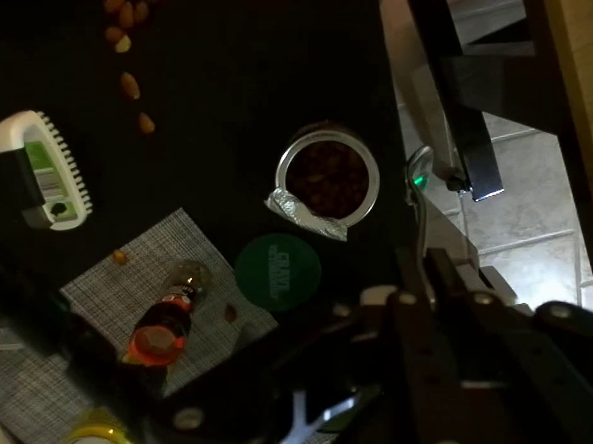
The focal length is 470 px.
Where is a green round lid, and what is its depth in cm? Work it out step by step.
Position in the image: (278, 273)
Edge pixels: (241, 292), (315, 251)
Size in the image = sqrt((315 - 241)^2 + (292 - 251)^2) = 85 px
Physical size: about 8.8 cm
Distance from the camera = focal length * physical size / size in the image = 470 * 8.8 / 85 = 48.7 cm
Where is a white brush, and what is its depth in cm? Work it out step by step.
Position in the image: (71, 183)
Edge pixels: (13, 114), (69, 230)
Size in the image = sqrt((69 - 13)^2 + (230 - 114)^2) = 129 px
Physical size: about 10.7 cm
Distance from the camera = focal length * physical size / size in the image = 470 * 10.7 / 129 = 39.0 cm
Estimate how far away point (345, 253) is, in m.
0.472
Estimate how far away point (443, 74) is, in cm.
98.5
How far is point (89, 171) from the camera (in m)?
0.435
